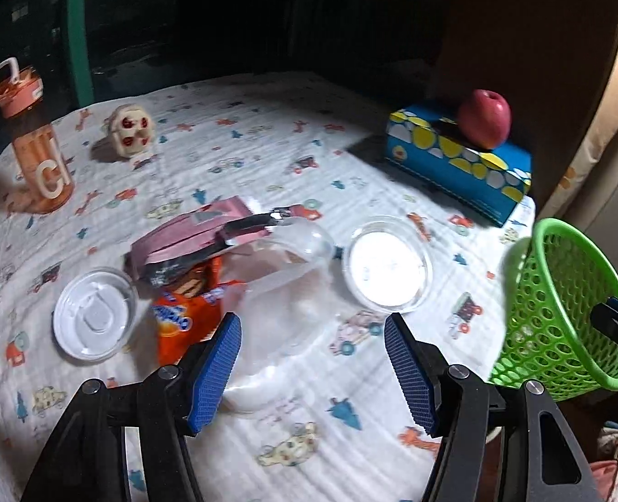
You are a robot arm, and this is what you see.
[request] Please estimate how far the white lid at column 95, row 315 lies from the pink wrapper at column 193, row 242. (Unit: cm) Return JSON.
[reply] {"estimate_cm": 12.2}
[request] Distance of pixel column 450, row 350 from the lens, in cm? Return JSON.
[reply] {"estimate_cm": 22.0}
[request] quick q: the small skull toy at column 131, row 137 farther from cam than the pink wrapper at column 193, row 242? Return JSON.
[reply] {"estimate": true}
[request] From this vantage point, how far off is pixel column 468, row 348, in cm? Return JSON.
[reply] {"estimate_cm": 22.0}
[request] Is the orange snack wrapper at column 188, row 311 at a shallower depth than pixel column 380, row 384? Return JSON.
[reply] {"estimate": true}
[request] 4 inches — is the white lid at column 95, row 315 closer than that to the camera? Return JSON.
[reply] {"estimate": false}
